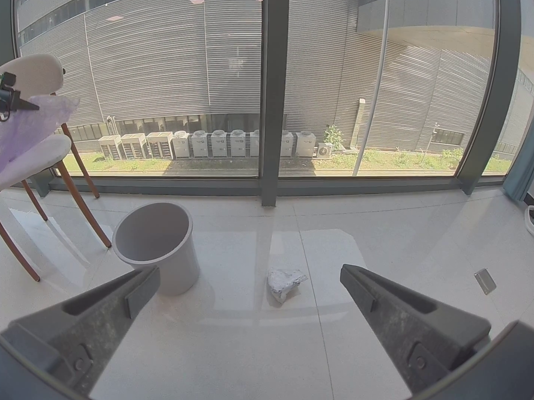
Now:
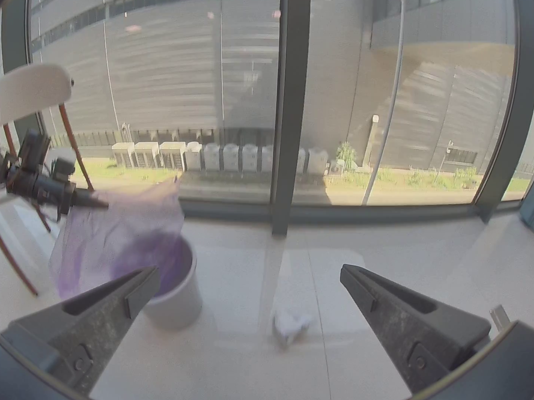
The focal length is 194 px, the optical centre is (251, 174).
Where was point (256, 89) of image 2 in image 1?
[242, 74]
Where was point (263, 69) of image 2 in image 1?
[248, 54]
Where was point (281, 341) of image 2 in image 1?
[275, 297]
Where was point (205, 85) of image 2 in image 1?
[191, 67]
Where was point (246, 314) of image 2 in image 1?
[239, 279]
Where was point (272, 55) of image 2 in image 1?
[256, 39]
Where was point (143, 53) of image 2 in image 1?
[131, 40]
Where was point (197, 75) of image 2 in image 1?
[184, 58]
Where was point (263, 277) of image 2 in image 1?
[254, 244]
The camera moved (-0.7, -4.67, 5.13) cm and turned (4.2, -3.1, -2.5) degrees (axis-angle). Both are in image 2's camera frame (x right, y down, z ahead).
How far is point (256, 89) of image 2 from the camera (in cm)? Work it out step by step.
Match in image 1: (242, 74)
Lens distortion: too large to triangulate
Estimated depth ≈ 70.9 cm
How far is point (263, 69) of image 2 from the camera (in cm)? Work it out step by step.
Match in image 1: (248, 54)
Lens distortion: too large to triangulate
Estimated depth ≈ 67.1 cm
